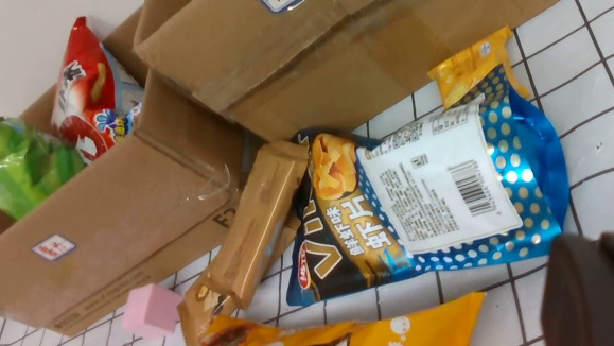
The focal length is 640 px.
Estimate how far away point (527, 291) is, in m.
0.37
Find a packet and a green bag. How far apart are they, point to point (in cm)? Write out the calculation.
Packet: pixel (98, 100), depth ≈ 60.0 cm
Green bag: pixel (38, 163), depth ≈ 59.9 cm
Difference across the image ≈ 8.0 cm
Depth difference = 60.0 - 59.9 = 0.1 cm
Distance = √(difference across the image² + depth difference²) = √(8.0² + 0.1²) = 8.0 cm
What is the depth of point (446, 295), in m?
0.40
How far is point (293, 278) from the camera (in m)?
0.50
